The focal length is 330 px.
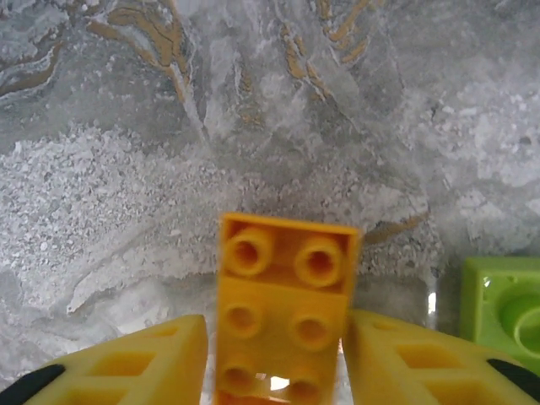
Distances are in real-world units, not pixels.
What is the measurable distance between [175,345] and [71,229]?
0.061 m

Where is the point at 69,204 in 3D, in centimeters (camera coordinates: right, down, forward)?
(-6.5, 0.1, 10.5)

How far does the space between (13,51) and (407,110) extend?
0.115m

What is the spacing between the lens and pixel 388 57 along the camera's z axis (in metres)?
0.081

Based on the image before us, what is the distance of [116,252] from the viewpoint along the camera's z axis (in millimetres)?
105

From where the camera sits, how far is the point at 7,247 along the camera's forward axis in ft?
0.370

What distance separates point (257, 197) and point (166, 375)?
49 millimetres

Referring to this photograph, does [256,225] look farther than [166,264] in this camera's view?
No

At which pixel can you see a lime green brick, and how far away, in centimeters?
(502, 308), 7.8 centimeters

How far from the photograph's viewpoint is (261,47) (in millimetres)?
85

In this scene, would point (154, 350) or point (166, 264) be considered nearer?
point (154, 350)

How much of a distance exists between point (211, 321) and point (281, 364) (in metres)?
0.033

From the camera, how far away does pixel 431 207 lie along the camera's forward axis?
8.6 centimetres

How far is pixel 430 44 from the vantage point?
0.257 feet

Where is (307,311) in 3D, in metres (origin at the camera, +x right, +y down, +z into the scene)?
(0.008, 0.024, 0.074)

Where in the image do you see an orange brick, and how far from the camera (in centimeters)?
(286,313), 7.5 centimeters

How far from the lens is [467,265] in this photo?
0.083 m

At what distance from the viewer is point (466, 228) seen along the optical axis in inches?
3.34
